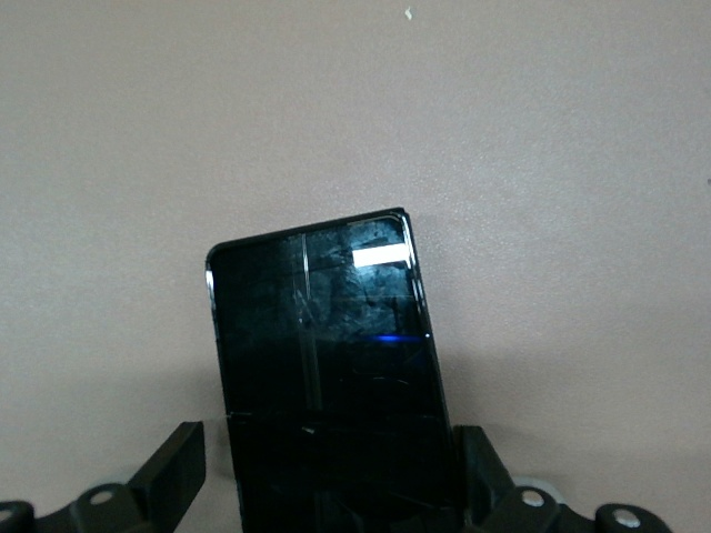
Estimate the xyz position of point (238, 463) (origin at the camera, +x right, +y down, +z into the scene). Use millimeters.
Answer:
(-37, 59, 132)

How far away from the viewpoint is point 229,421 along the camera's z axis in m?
0.133

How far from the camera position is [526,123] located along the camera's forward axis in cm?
14.9

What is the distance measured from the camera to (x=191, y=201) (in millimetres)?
156

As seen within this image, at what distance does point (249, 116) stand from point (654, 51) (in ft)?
0.471

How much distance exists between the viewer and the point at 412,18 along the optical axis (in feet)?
0.509

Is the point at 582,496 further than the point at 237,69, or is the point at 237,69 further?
the point at 237,69

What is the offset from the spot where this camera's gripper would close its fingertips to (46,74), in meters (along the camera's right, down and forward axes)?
(-0.110, -0.138, 0.001)

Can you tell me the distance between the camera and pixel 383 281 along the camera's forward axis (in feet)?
0.433

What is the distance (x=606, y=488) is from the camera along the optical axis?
137 mm

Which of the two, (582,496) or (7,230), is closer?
(582,496)

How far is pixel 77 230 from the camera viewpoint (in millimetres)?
159

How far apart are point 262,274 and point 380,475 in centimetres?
7.1

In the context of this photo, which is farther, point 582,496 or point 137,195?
point 137,195

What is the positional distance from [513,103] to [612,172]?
0.041m

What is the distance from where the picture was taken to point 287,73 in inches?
6.19

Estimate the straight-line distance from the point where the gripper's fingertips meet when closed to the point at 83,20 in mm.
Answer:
186

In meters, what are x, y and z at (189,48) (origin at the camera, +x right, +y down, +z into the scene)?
(-0.064, -0.084, 0.161)

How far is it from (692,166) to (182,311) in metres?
0.182

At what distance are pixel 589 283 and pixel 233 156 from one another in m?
0.131

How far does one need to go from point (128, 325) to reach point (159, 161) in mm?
61

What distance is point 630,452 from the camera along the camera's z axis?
137 millimetres

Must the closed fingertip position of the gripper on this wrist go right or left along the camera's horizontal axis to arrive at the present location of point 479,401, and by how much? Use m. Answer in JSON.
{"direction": "right", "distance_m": 0.050}

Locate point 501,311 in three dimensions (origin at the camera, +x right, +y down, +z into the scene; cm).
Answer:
(4.8, 1.3, 14.4)
